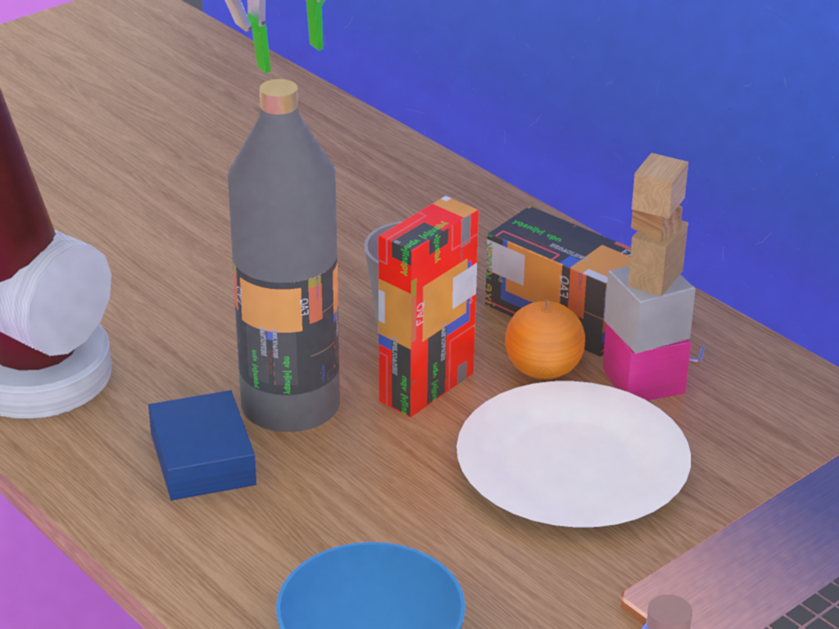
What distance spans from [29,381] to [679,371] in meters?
0.570

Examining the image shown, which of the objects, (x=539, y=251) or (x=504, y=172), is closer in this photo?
(x=539, y=251)

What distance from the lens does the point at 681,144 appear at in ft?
6.167

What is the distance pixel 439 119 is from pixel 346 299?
46.6 centimetres

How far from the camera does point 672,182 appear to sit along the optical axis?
152.3 centimetres

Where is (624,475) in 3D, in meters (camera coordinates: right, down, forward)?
(0.172, 0.135, 1.550)

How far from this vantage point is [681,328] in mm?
1611

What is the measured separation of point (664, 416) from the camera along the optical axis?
1.598 m

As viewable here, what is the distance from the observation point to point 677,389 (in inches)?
64.79

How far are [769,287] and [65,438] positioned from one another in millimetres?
722

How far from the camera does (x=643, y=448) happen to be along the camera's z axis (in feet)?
5.169

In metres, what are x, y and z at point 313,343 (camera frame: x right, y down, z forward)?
(-0.089, 0.025, 1.557)

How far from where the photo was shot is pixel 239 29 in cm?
243.6

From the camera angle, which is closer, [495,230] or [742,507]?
[742,507]

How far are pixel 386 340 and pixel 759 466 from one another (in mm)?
335

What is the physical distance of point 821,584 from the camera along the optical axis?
1.429 m

